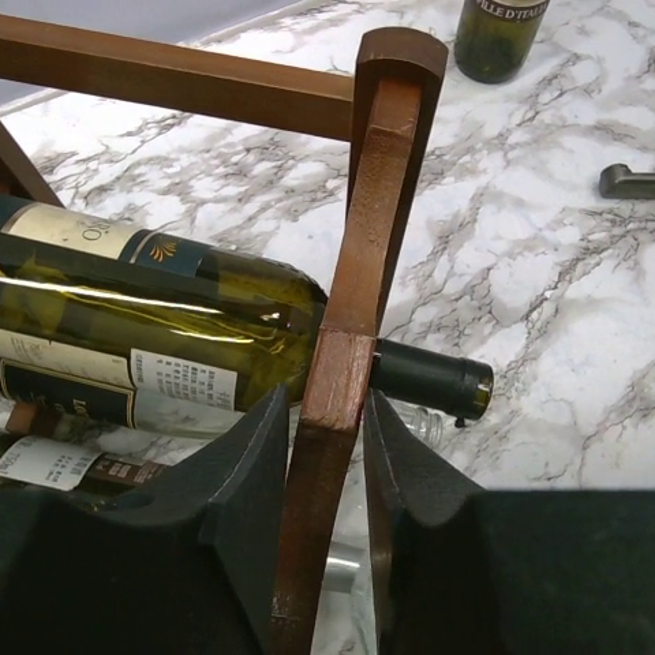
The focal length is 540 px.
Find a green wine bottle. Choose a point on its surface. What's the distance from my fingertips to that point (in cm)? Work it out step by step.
Where the fingertips would meet: pixel (325, 401), depth ~ 14.9 cm
Green wine bottle: pixel (498, 30), depth ~ 47.6 cm
Ahead = object depth - fingertip depth = 47.6 - 14.9 = 32.7 cm
Right of the fingertips ~ 14.1 cm
Down from the fingertips ~ -29.1 cm
Straight-line distance = sqrt(ahead**2 + right**2 + down**2) = sqrt(32.7**2 + 14.1**2 + (-29.1)**2) = 46.0 cm
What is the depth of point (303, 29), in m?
0.551
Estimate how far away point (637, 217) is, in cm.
47.9
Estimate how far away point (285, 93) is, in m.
0.192
